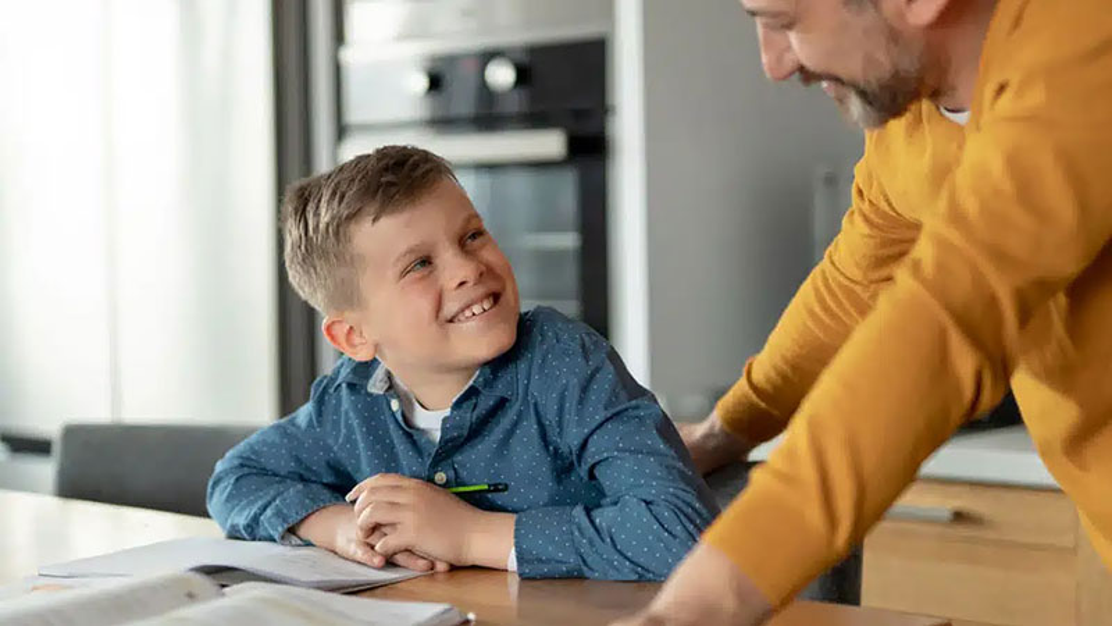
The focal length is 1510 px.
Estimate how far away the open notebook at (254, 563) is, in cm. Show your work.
Edges: (66, 561), (413, 578)
Physical size: about 28.7 cm
Apparent size = sqrt((413 - 66)^2 + (578 - 561)^2) = 347 px
Depth = focal length * physical size / apparent size = 1510 * 28.7 / 347 = 124.9 cm
